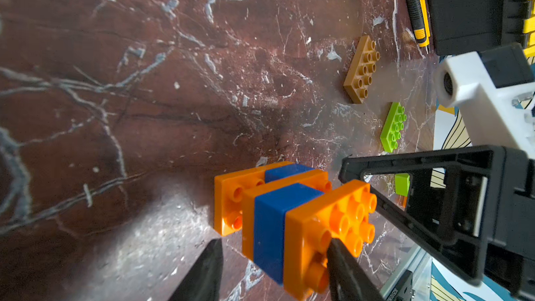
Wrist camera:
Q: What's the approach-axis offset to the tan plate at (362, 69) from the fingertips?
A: 16.7 centimeters
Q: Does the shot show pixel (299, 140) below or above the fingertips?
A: Above
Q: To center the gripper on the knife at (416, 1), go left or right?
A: Right
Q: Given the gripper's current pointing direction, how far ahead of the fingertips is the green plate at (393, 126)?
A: 21.0 centimeters
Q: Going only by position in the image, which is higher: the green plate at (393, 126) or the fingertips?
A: The green plate at (393, 126)
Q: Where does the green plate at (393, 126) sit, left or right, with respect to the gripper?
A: Right
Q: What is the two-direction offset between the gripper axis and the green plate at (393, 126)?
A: 16.8 centimeters right / 5.7 centimeters down
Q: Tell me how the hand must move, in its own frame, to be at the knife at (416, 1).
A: 21.8 centimeters right / 8.7 centimeters up / 31.5 centimeters forward
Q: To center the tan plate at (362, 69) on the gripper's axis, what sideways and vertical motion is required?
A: 9.3 centimeters right / 2.9 centimeters up
